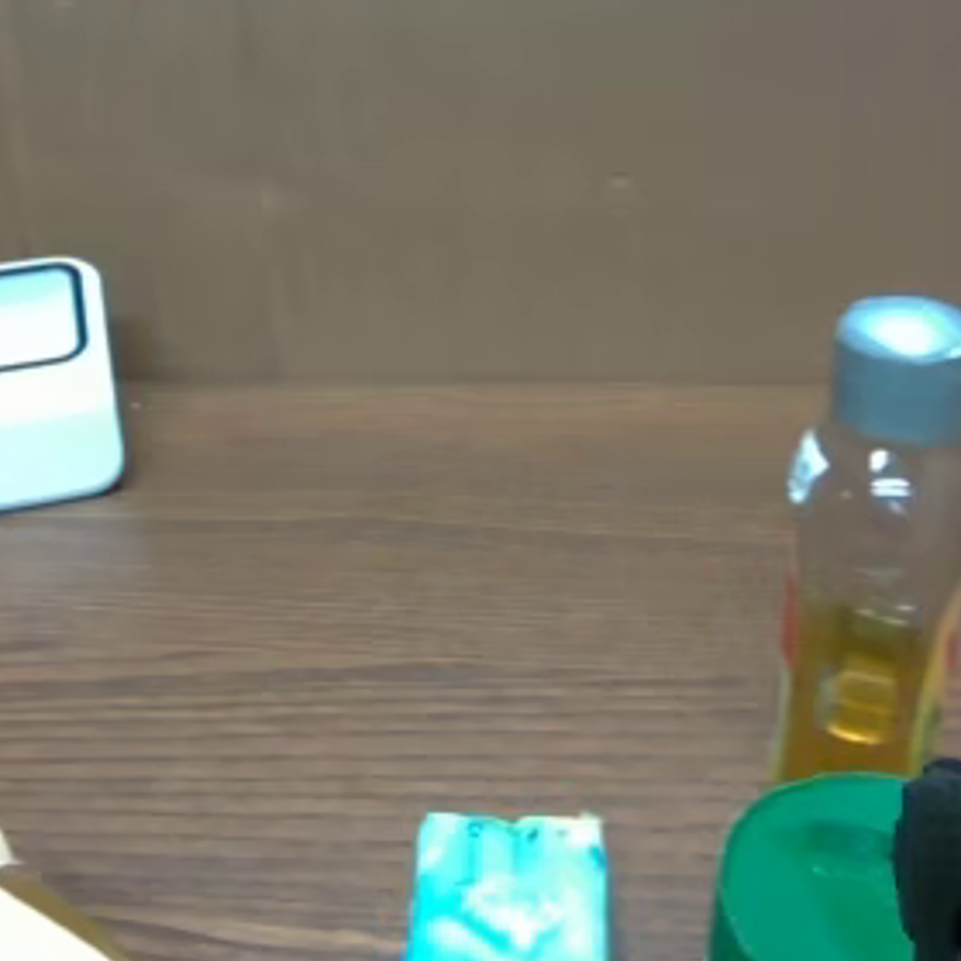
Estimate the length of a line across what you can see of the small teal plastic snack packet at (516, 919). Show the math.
Real size ~ 4.9 cm
Opposite edges: (411, 919), (607, 919)
Size in pixels = 607 - 411 = 196 px
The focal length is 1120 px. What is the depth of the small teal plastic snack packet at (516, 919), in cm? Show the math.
Distance = focal length * real size / size in pixels = 1120 * 4.9 / 196 = 28.0 cm
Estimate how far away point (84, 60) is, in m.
0.609
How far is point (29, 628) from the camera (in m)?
0.453
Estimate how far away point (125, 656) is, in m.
0.431
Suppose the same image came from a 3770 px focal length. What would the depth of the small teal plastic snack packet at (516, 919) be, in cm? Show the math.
Distance = focal length * real size / size in pixels = 3770 * 4.9 / 196 = 94.2 cm
